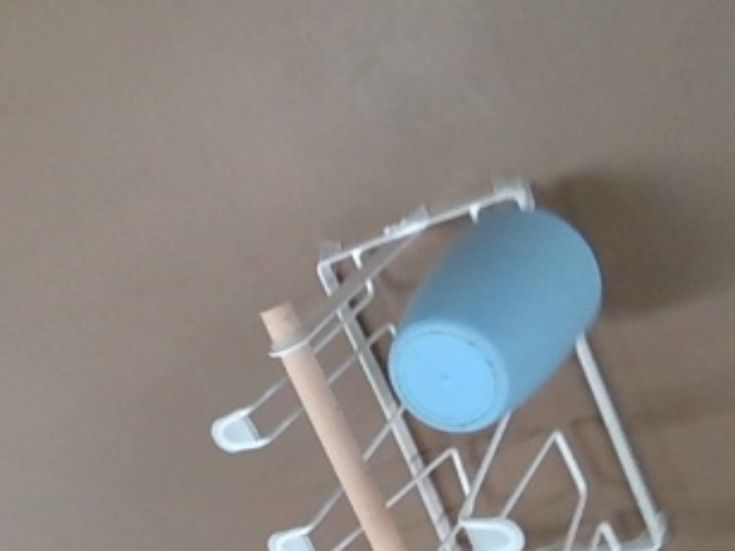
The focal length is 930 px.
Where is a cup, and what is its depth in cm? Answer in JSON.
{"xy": [495, 320], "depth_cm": 37.0}
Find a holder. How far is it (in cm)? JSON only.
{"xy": [354, 492], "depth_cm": 40.5}
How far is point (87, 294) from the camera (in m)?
0.668
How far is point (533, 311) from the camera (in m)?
0.388
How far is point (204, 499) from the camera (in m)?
0.702
